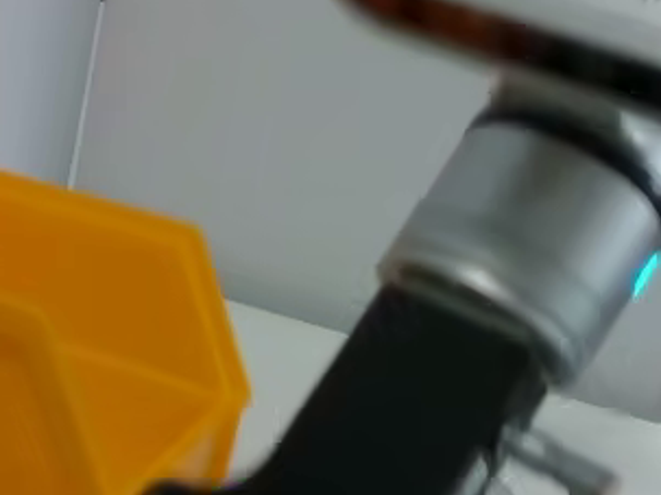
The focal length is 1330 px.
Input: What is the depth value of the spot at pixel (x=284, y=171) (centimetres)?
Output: Estimated at 86.2 cm.
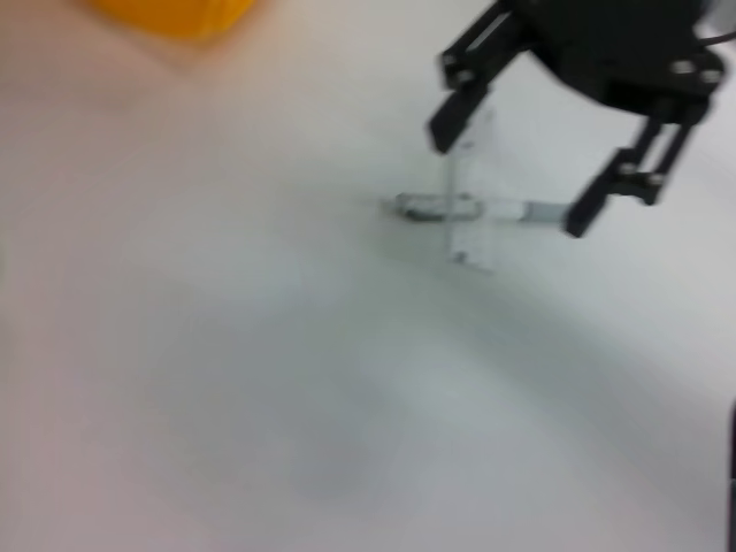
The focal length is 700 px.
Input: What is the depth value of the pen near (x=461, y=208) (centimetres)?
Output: Estimated at 41.2 cm.
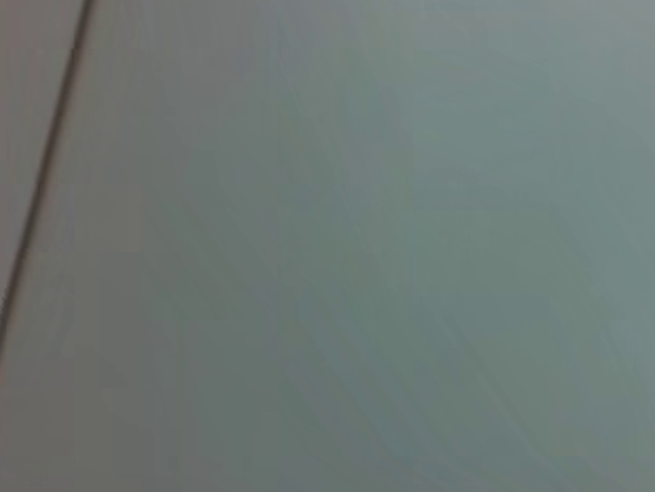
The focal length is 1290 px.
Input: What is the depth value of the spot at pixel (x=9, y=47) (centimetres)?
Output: Estimated at 43.6 cm.
